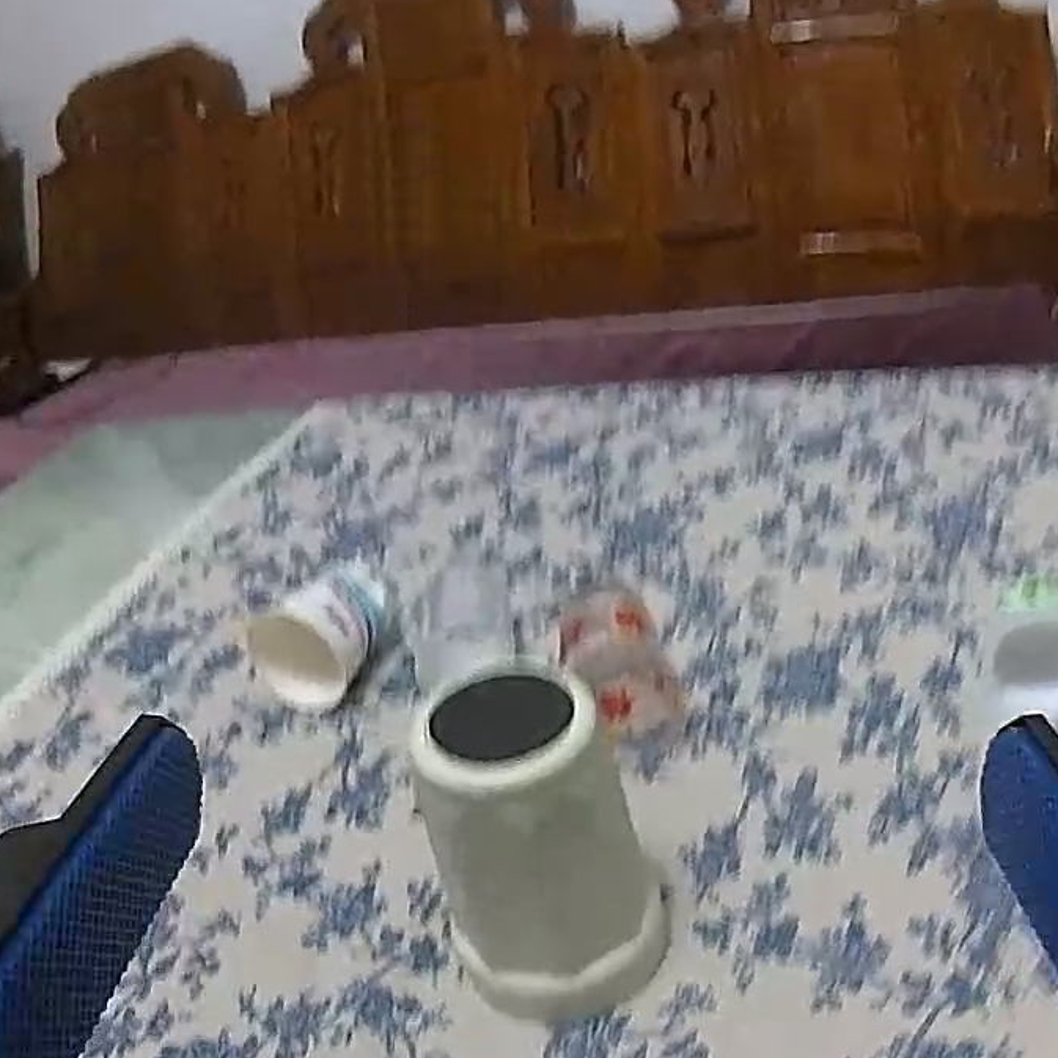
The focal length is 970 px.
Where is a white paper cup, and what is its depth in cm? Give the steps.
Pixel: (321, 637)
Endpoints: (294, 591), (354, 681)
Apparent span = sqrt((354 - 294)^2 + (681 - 591)^2) = 108 px
True span: about 6.6 cm
Depth = focal length * true span / apparent span = 970 * 6.6 / 108 = 59.3 cm
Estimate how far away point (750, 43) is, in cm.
147.2
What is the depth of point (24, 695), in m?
0.614
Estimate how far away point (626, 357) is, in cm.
139.9
